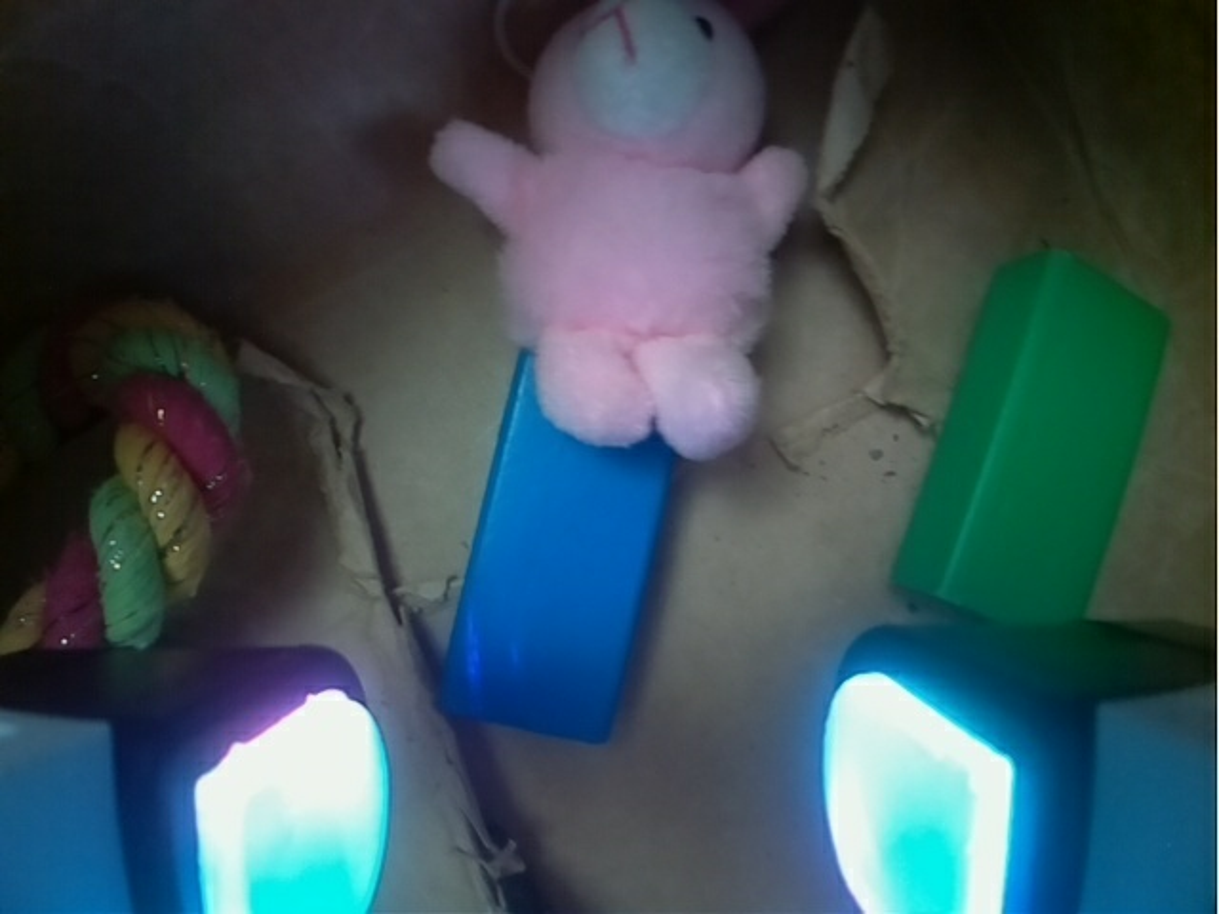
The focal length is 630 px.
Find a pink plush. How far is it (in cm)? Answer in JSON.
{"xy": [640, 219], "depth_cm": 8.8}
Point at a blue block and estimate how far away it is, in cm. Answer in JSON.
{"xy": [574, 513], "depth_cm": 10.3}
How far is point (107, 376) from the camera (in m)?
0.097
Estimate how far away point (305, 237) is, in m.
0.115
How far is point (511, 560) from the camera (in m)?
0.103
